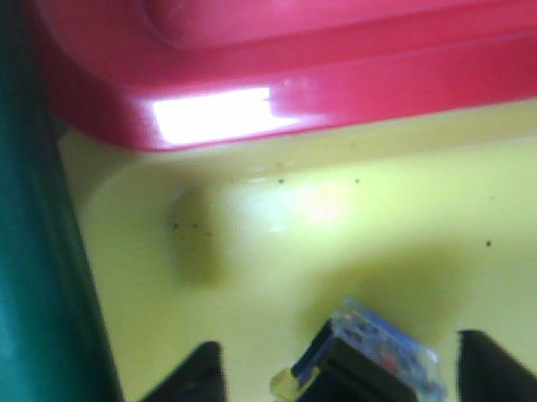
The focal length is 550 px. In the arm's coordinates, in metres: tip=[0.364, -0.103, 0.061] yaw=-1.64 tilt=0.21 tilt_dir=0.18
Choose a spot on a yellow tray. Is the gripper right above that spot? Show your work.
Yellow tray: at (536, 224)
Spot straight below the gripper: (353, 348)
Gap right in the picture ≈ 0.050 m
Gap up in the picture ≈ 0.026 m
Picture right, in the arm's axes = (cos(yaw), sin(yaw)) = (cos(-1.64), sin(-1.64)) = (-0.069, -0.998)
Picture up, in the arm's axes = (-sin(yaw), cos(yaw)) = (0.998, -0.069)
Move = gap right · picture right + gap up · picture up = 0.050 · (-0.069, -0.998) + 0.026 · (0.998, -0.069) = (0.022, -0.052) m
Target = tip + move = (0.364, -0.103) + (0.022, -0.052) = (0.386, -0.155) m
Length of the move = √(0.022² + (-0.052)²) = 0.056 m
Lined up (within 0.02 m)? 0.056 ≥ 0.02, so no
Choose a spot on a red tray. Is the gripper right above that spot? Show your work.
Red tray: at (168, 61)
Spot straight below the gripper: (353, 348)
Gap right in the picture ≈ -0.045 m
Gap up in the picture ≈ 0.070 m
Picture right, in the arm's axes = (cos(yaw), sin(yaw)) = (cos(-1.64), sin(-1.64)) = (-0.069, -0.998)
Picture up, in the arm's axes = (-sin(yaw), cos(yaw)) = (0.998, -0.069)
Move = gap right · picture right + gap up · picture up = -0.045 · (-0.069, -0.998) + 0.070 · (0.998, -0.069) = (0.073, 0.040) m
Target = tip + move = (0.364, -0.103) + (0.073, 0.040) = (0.437, -0.063) m
Length of the move = √(0.073² + 0.040²) = 0.083 m
Lined up (within 0.02 m)? 0.083 ≥ 0.02, so no
